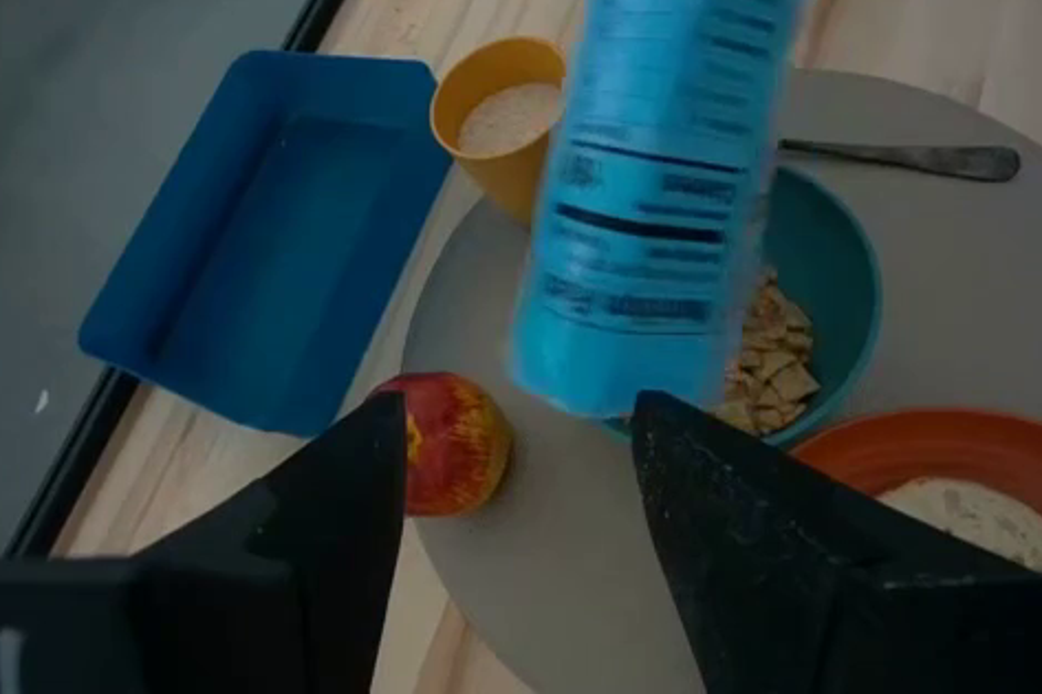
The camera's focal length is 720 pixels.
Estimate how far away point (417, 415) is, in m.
0.34
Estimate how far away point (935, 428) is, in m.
0.30
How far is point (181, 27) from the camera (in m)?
2.33
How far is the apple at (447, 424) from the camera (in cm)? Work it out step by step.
Actual size ≈ 7.0 cm
Edges: (434, 373), (470, 511)
Size in the image = √((470 - 434)² + (511 - 373)²) = 143 px
Depth = focal length × actual size / size in the image = 720 × 7.0 / 143 = 35.2 cm
